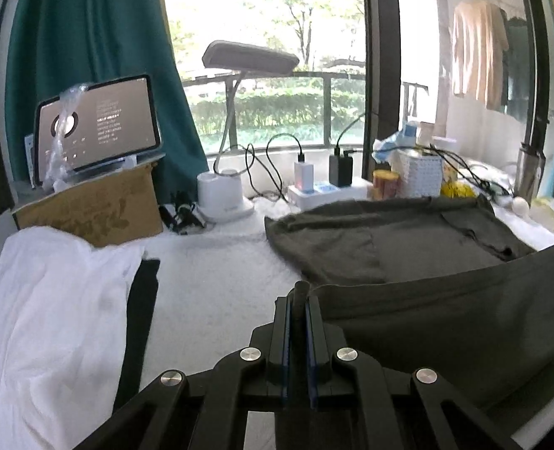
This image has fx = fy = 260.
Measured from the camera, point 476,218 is 41 cm away.
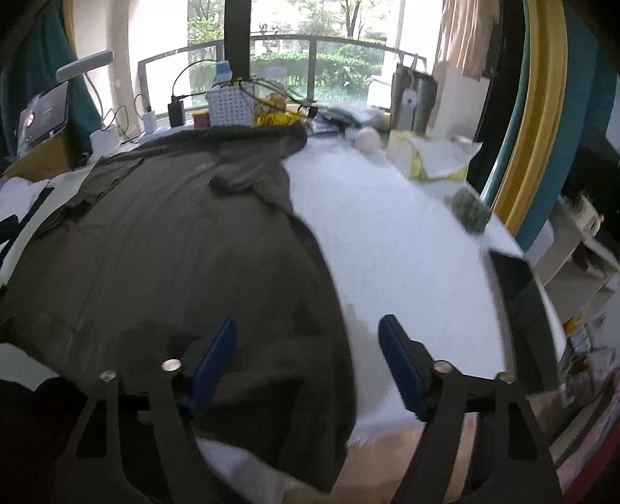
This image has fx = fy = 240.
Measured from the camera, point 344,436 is 11 cm away.
